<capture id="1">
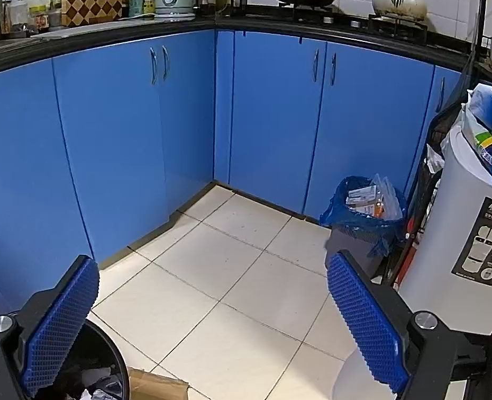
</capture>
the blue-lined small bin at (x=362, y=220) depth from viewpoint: 961 mm
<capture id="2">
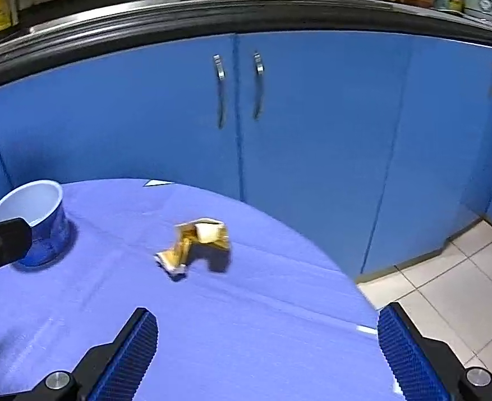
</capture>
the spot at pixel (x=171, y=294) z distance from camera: 275 mm
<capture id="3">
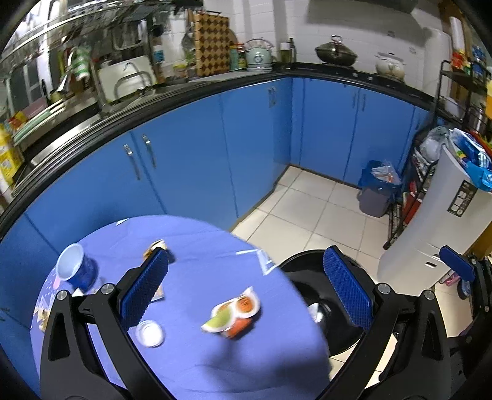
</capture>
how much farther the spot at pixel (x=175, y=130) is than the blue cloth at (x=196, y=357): 375 mm
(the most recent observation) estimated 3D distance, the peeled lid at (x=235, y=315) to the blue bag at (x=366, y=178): 1160 mm
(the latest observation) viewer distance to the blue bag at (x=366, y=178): 1011 mm
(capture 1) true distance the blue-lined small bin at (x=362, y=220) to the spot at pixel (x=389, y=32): 744 mm
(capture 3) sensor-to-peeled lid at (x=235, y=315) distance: 191 mm
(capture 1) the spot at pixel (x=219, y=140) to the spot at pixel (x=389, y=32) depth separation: 352 mm
